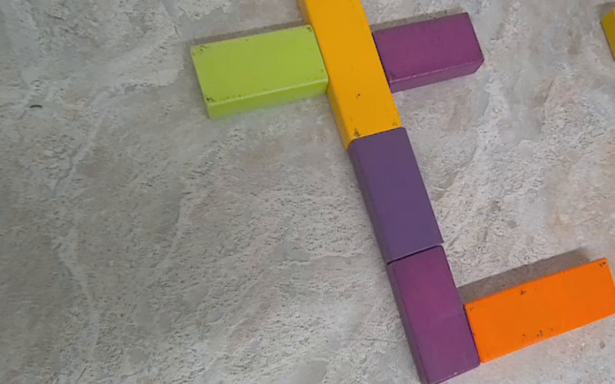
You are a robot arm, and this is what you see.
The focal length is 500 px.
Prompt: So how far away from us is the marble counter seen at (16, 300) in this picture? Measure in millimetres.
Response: 229

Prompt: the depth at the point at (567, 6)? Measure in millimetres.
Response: 291

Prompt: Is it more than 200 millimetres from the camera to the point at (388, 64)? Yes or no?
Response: Yes.

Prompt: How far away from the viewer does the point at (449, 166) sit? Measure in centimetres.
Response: 25.9

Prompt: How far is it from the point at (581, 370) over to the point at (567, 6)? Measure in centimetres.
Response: 20.5

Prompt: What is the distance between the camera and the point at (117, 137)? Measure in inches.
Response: 9.8

